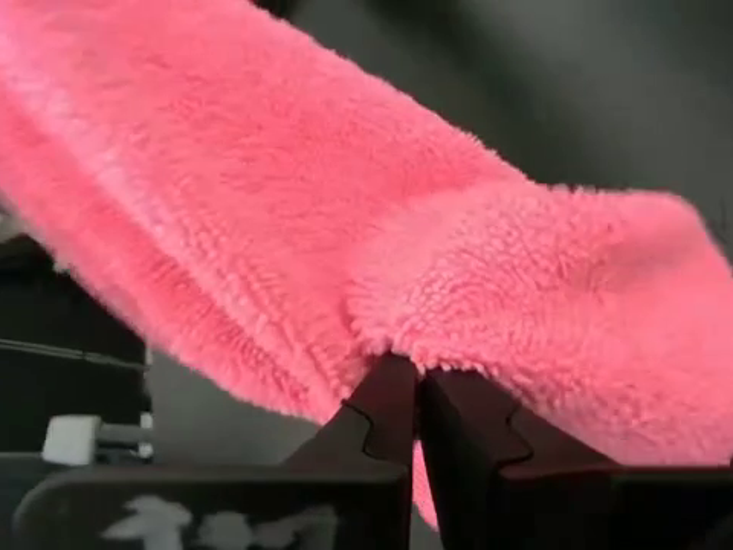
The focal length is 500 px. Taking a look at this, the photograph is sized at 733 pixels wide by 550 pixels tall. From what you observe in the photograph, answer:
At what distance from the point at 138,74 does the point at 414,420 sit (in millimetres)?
112

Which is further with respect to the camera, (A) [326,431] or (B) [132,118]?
(B) [132,118]

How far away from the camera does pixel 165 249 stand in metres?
0.12

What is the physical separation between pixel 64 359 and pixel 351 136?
2.47m

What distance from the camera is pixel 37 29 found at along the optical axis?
0.401 feet

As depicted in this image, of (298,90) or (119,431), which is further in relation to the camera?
(119,431)

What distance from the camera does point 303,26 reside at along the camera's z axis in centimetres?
42.9

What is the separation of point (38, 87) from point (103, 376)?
244.6cm

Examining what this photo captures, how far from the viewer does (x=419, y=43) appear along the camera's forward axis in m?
0.31

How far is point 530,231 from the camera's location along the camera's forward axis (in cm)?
11.4

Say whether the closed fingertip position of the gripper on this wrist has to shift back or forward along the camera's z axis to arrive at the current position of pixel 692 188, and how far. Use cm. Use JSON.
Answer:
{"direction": "forward", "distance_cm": 6.5}

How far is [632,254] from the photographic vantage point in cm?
11.9

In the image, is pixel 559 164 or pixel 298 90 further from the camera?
pixel 559 164

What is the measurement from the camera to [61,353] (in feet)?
7.14

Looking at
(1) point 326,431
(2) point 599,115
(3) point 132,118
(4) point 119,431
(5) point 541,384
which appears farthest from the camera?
(4) point 119,431

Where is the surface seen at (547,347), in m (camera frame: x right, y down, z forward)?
(0.038, 0.015, 0.103)

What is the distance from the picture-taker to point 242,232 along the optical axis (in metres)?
0.12

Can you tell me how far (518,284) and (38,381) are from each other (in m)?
2.44

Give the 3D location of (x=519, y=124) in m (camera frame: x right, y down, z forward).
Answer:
(0.073, -0.071, 0.235)

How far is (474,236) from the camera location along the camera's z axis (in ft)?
0.37

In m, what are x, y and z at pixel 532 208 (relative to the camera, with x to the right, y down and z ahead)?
(0.039, -0.016, 0.116)

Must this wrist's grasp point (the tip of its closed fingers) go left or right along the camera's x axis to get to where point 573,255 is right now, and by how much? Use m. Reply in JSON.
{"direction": "right", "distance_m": 0.038}

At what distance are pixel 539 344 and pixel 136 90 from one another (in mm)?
115

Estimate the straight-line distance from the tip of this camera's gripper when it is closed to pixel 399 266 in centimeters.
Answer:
2.2

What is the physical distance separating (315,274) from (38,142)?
0.08m

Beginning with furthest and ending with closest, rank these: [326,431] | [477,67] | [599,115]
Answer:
[477,67] > [599,115] > [326,431]

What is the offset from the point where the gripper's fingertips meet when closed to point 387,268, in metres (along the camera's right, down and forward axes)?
(-0.005, -0.021, 0.009)
